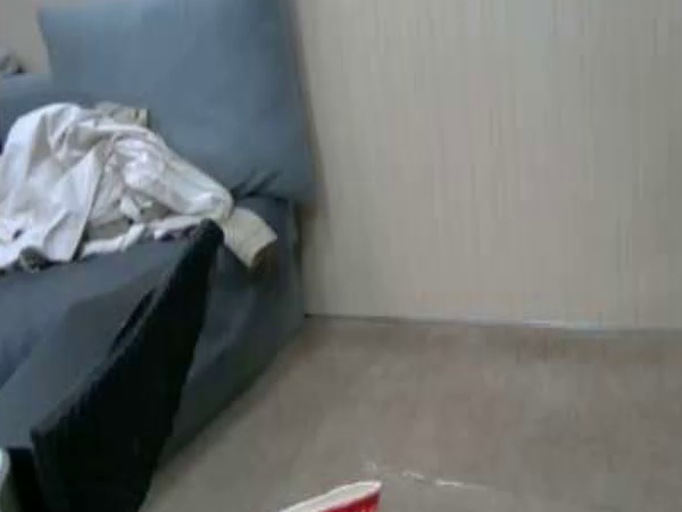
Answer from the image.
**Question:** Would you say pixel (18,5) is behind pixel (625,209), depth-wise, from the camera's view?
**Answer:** Yes.

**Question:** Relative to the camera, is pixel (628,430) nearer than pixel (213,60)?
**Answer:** Yes.

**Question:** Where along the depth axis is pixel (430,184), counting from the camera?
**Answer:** 3.9 feet.

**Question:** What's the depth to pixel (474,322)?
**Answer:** 4.0 feet.

